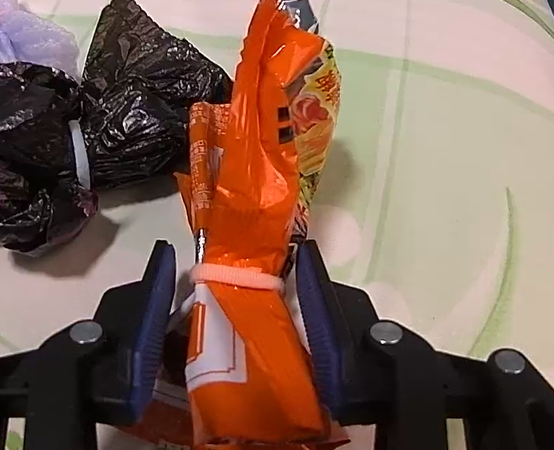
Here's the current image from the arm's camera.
Give the depth of the spot at pixel x=454, y=360 relative to the camera.
(A) 8 cm (B) 4 cm

A

Give the depth of the spot at pixel x=162, y=192 relative to the camera.
(A) 16 cm (B) 30 cm

A

Give the depth of the spot at pixel x=243, y=63 relative to the camera.
(A) 7 cm (B) 10 cm (C) 15 cm

B

Give the depth of the spot at pixel x=448, y=229 relative to the camera.
(A) 71 cm (B) 42 cm (C) 25 cm (D) 15 cm

D

Give the depth of the spot at pixel x=384, y=114 relative to the camera.
(A) 11 cm (B) 7 cm (C) 17 cm (D) 27 cm

C

Give the depth of the spot at pixel x=151, y=420 relative to the camera.
(A) 5 cm (B) 3 cm (C) 10 cm

C

What's the distance to the spot at pixel x=444, y=137 from the camera position?
(A) 16 cm (B) 11 cm (C) 24 cm

A

